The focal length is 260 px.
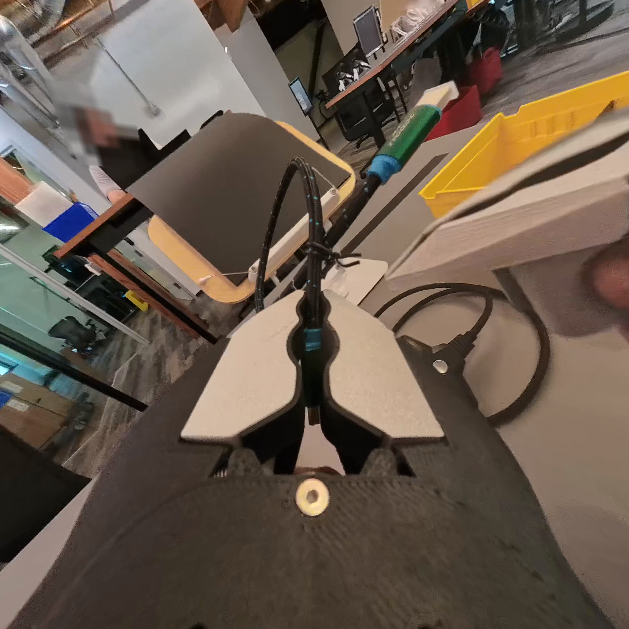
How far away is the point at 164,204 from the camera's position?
1.586 ft

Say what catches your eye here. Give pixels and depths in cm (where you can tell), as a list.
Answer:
- twist tie [323, 255]
- yellow bin [510, 163]
- green connector [408, 136]: 11.0 cm
- thin black cord [476, 326]
- grey table [562, 476]: 20.8 cm
- braided black cable [311, 272]

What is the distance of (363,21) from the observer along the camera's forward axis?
2.58m

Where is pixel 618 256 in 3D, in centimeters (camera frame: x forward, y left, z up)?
(7.9, -9.1, 1.7)

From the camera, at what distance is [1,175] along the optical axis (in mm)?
1883

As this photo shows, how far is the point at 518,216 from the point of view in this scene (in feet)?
0.25

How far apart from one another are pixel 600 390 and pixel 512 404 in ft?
0.22

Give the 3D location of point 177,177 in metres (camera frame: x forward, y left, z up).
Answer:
(0.516, 0.268, 0.267)

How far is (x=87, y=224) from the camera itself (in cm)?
137.6

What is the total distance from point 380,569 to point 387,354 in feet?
0.18

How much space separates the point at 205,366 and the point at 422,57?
13.191 ft

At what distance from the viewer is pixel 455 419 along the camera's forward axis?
6.7cm

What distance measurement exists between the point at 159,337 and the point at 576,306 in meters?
4.37

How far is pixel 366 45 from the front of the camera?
268.9 centimetres

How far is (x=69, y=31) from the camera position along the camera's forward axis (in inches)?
115.22

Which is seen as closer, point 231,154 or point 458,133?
point 231,154

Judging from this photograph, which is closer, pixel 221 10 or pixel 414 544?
pixel 414 544

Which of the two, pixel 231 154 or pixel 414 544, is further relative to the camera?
pixel 231 154
